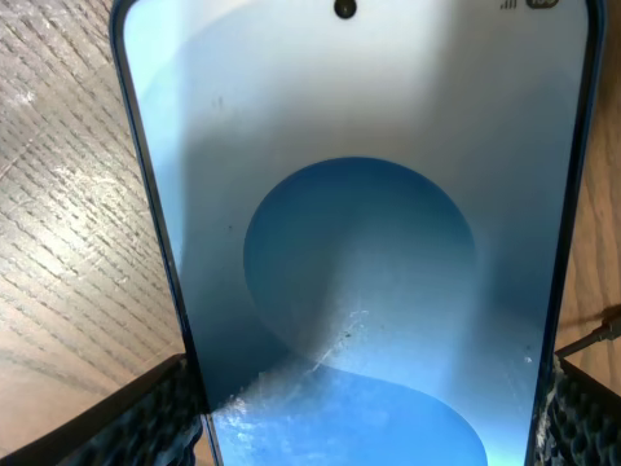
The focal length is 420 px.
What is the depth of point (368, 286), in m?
0.076
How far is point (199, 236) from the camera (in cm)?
7.5
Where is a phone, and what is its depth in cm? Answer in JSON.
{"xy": [359, 127], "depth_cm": 6.6}
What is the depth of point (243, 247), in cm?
7.5
